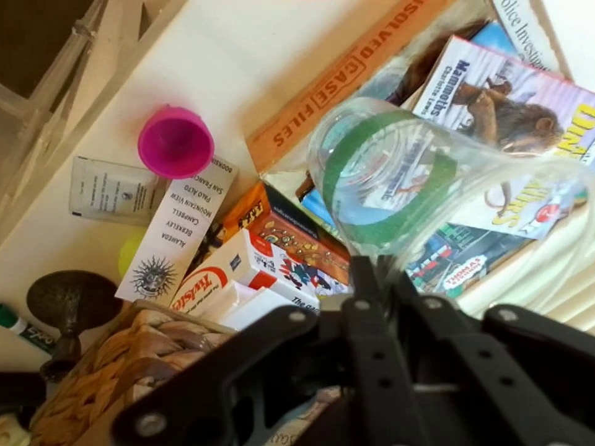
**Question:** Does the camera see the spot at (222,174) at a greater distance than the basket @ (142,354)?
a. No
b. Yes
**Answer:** b

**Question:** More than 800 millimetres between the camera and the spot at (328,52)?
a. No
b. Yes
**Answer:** a

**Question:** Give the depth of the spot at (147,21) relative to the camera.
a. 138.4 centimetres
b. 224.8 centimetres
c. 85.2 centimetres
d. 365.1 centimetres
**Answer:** c

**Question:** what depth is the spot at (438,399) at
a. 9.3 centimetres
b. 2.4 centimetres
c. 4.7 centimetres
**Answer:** a

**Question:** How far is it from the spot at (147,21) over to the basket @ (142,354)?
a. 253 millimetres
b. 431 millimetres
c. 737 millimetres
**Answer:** c

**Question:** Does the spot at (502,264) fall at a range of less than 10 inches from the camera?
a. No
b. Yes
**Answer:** a

